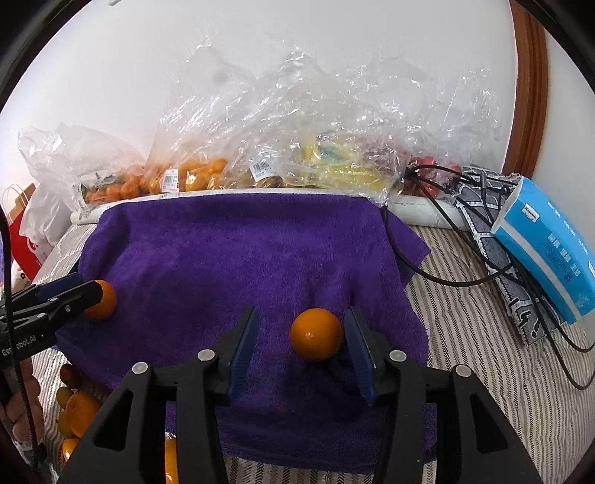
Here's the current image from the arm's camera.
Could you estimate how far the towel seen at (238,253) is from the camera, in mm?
213 mm
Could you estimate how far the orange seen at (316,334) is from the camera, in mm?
122 mm
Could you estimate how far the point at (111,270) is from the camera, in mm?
203 mm
